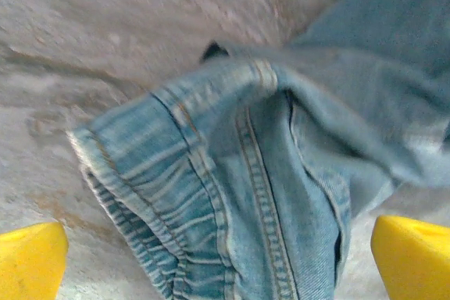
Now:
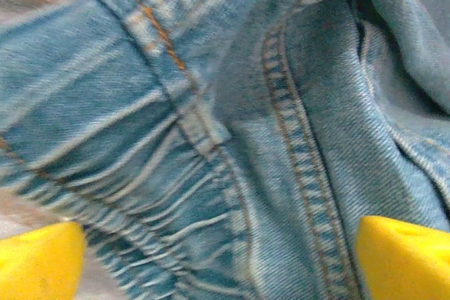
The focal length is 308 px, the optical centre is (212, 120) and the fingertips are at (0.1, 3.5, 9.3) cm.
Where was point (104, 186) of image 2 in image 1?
[149, 191]
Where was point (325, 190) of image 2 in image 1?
[270, 197]
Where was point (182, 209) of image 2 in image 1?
[185, 211]
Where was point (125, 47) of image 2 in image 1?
[169, 121]
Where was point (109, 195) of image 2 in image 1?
[149, 197]
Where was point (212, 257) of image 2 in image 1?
[203, 242]
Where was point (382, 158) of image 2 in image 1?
[297, 180]
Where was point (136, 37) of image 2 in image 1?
[173, 116]
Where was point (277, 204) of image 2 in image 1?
[242, 207]
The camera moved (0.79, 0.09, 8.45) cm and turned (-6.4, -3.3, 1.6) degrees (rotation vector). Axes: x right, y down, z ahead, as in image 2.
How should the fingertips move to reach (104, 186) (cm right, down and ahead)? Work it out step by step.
In image 1: (149, 191)
Lens distortion: small
With the camera's turn undone = (149, 191) rotated by (6.4, 3.3, -1.6) degrees = (170, 156)
Parallax in x = 170 − 104 = 66 px
Pixels from centre = 170 − 212 = -42 px
Depth = (focal length × move right − pixels from centre × move ahead) / parallax = (308 × 0.79 − (-42) × 8.45) / 66 = (243.32 − (-354.9)) / 66 = 598.22 / 66 = 9.1 cm
Right of the camera = (x − centre x) × depth / focal length = (104 − 212) × 9.1 / 308 = -3.2 cm
Down from the camera = (y − centre y) × depth / focal length = (186 − 120) × 9.1 / 308 = 2.0 cm
Offset = (right, down, depth) − fingertips = (-3.2, 2.0, 9.1) − (0.1, 3.5, 9.3) = (-3.3, -1.5, -0.2) cm
Would closing now pinch that exact spot? maybe
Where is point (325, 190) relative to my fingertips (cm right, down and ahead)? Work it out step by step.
In image 1: (270, 197)
Lens distortion: small
With the camera's turn undone = (270, 197) rotated by (6.4, 3.3, -1.6) degrees = (289, 160)
Parallax in x = 289 − 325 = -36 px
Pixels from centre = 289 − 212 = 77 px
Depth = (focal length × move right − pixels from centre × move ahead) / parallax = (308 × 0.79 − 77 × 8.45) / (-36) = (243.32 − 650.65) / (-36) = -407.33 / (-36) = 11.3 cm
Right of the camera = (x − centre x) × depth / focal length = (325 − 212) × 11.3 / 308 = 4.1 cm
Down from the camera = (y − centre y) × depth / focal length = (190 − 120) × 11.3 / 308 = 2.6 cm
Offset = (right, down, depth) − fingertips = (4.1, 2.6, 11.3) − (0.1, 3.5, 9.3) = (4.0, -0.9, 2.0) cm
Would closing now pinch that exact spot? no
